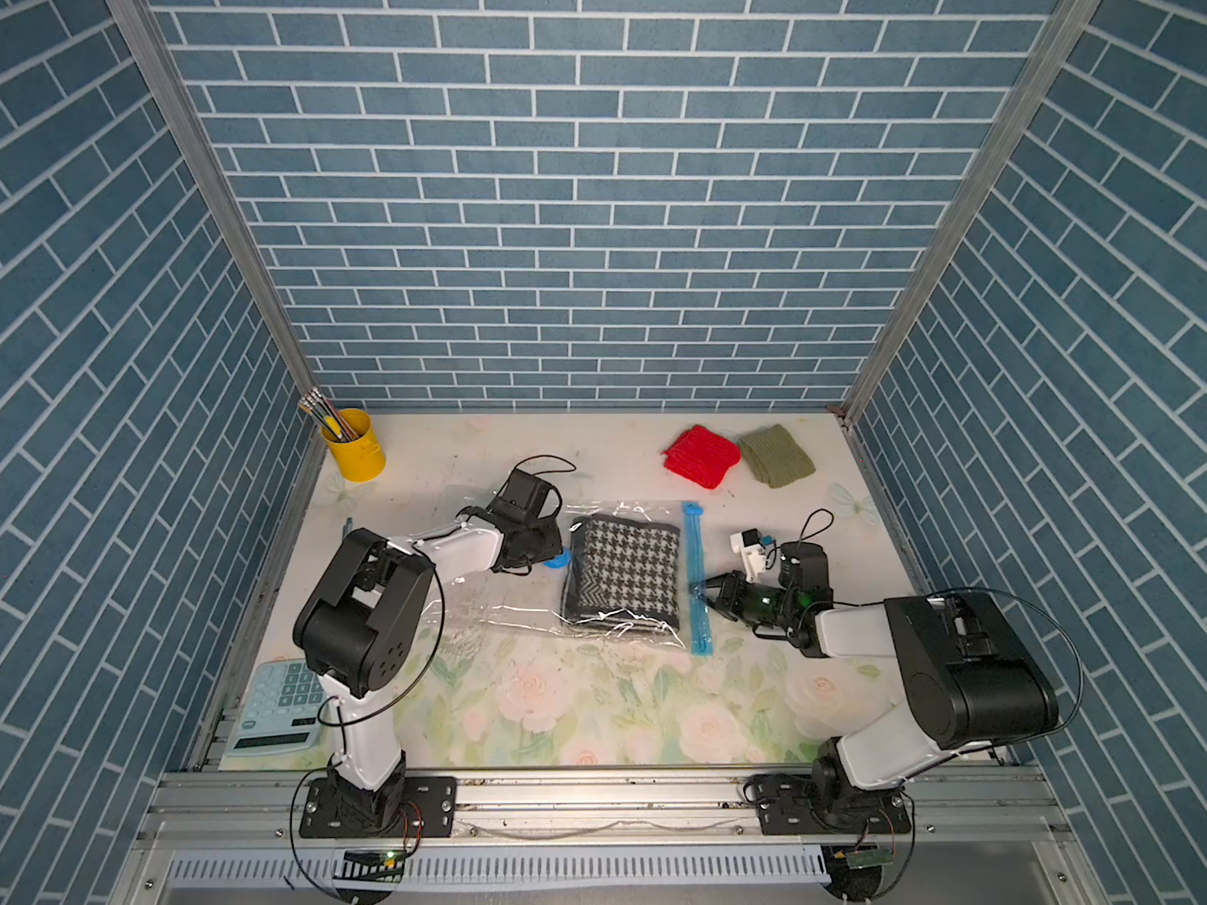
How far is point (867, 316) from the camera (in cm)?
108.6
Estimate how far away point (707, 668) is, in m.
0.879
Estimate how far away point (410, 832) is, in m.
0.724
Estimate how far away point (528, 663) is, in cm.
87.8
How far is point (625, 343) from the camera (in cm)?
113.3
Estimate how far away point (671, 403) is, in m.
1.263
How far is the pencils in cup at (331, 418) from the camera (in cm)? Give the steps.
Edges: (308, 395), (354, 441)
Real span ≈ 11.6 cm
Apparent span = √((354 − 308)² + (441 − 395)²) = 65 px
Focal length ≈ 560 px
Distance = focal length × real span / apparent span = 560 × 11.6 / 65 = 99.9 cm
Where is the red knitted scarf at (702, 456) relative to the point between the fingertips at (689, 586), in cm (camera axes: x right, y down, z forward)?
6.5, -21.9, 17.0
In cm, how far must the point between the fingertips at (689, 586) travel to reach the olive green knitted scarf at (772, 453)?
34.8
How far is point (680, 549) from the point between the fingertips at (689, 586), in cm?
7.3
